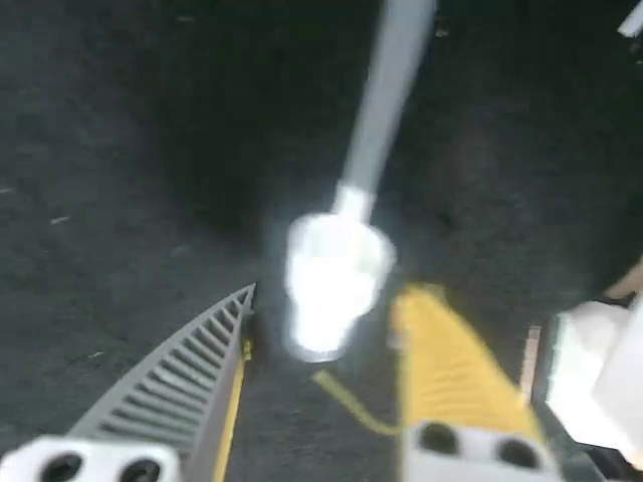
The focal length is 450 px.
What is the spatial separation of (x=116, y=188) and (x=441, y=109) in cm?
9.5

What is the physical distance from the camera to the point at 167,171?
13.0 centimetres

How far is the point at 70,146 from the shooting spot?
12.4cm

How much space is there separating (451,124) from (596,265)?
0.240ft

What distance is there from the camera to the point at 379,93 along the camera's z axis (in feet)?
0.414

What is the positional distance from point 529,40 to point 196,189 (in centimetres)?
10.1

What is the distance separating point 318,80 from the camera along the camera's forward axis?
0.123m

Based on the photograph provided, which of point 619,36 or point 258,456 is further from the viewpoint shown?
point 258,456

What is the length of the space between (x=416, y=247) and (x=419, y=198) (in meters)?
0.017

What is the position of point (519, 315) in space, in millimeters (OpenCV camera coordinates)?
(70, 27, 160)

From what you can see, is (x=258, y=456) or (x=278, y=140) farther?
(x=258, y=456)

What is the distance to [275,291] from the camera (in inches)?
5.88

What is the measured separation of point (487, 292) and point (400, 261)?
3.4 cm

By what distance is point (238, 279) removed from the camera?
0.147 m

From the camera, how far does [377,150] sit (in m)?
0.133

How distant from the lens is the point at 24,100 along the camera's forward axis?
4.66 inches

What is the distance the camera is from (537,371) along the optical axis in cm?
17.2

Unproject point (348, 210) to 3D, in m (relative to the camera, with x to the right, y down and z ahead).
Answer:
(0.009, -0.009, 0.139)

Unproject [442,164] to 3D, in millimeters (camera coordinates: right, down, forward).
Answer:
(37, -23, 136)

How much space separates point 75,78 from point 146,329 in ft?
0.255
